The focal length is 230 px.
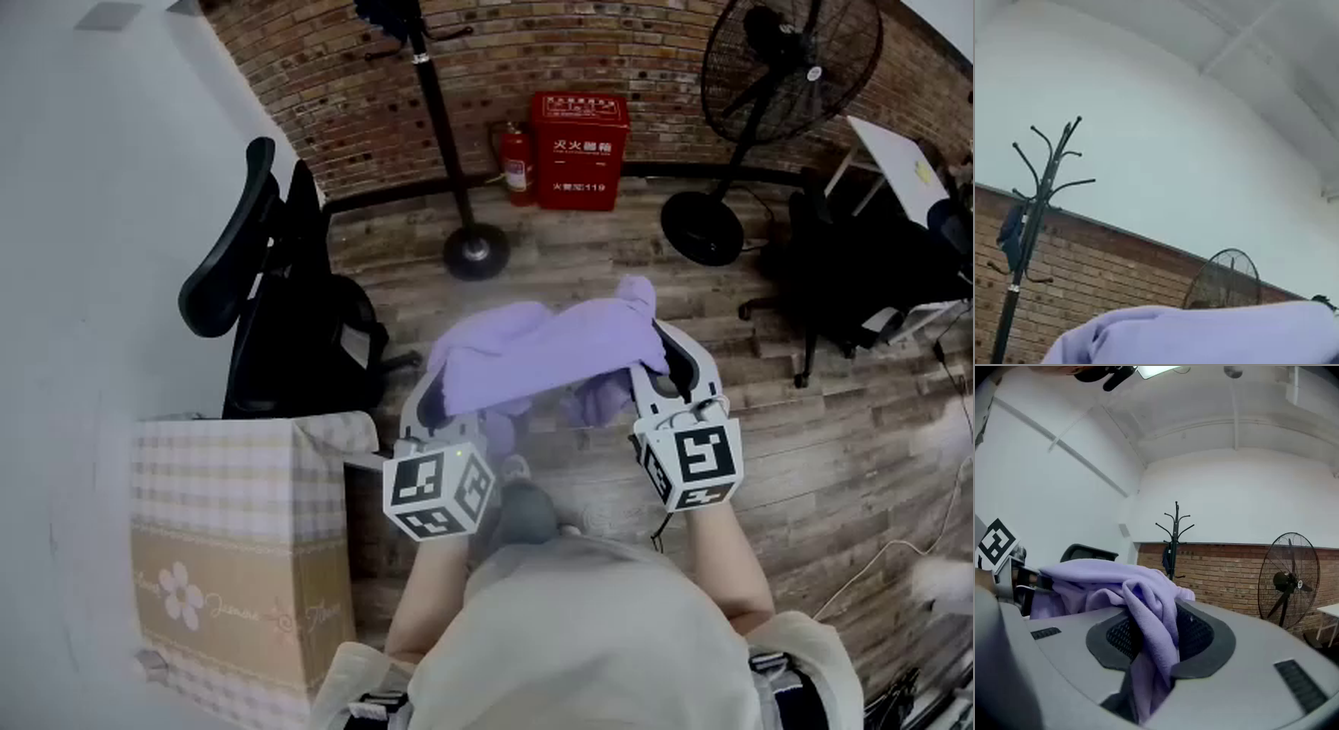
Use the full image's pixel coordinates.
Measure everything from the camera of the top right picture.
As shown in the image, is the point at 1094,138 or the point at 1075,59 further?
the point at 1075,59

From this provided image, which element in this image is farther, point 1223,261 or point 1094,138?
point 1094,138

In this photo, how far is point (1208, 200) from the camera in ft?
5.562

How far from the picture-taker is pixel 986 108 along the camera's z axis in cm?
112.2

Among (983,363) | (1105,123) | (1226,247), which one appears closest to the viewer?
(983,363)

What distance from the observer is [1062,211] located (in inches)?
45.72

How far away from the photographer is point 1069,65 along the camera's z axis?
59.28 inches

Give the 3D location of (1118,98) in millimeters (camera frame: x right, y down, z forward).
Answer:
(-243, -583, 1600)

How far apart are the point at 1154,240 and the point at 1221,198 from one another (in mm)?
676

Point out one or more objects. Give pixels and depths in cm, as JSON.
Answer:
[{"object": "rack", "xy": [1026, 248], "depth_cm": 74.2}]

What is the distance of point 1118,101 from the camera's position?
158.9 cm

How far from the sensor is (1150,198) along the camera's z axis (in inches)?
56.99

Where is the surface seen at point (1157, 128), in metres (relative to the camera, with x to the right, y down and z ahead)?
(0.010, -0.375, 1.675)

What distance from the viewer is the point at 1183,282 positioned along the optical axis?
153.1 cm

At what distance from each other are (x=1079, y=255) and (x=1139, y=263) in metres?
0.407

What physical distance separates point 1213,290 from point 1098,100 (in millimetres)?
1342

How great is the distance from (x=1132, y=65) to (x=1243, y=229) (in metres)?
1.519

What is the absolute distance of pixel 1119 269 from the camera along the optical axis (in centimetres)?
132.5
